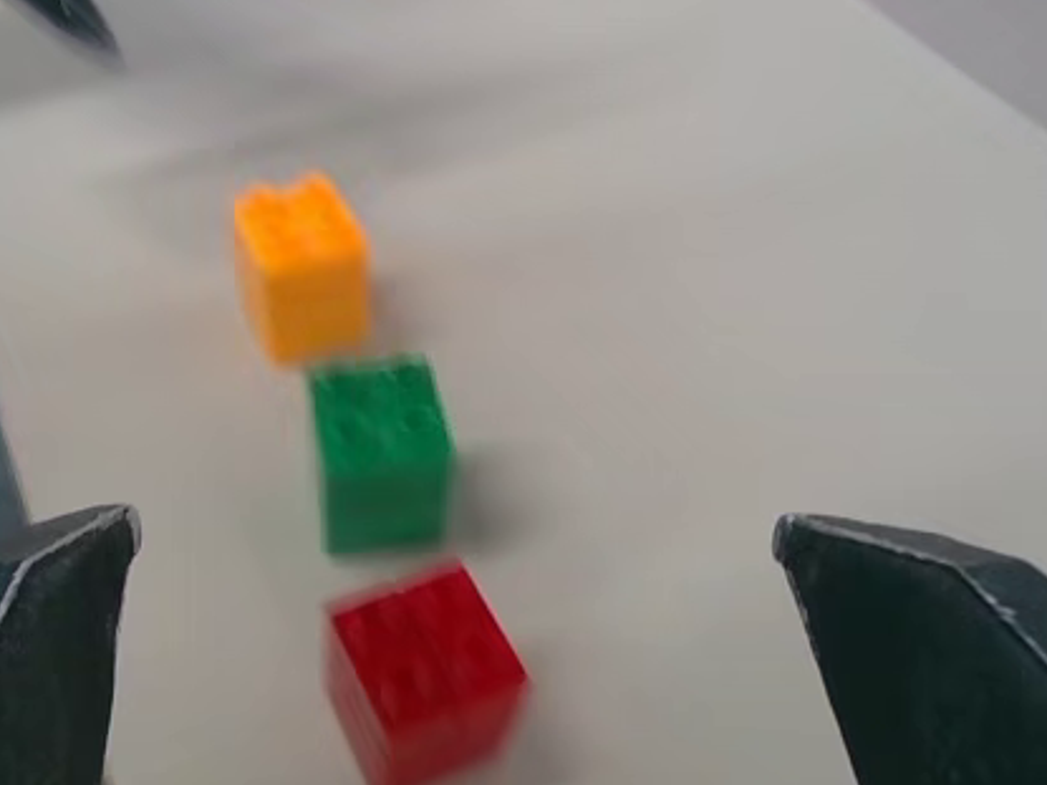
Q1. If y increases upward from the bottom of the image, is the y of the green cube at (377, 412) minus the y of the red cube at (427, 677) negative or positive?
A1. positive

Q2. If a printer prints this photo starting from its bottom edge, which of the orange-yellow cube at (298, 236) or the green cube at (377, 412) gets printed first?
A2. the green cube

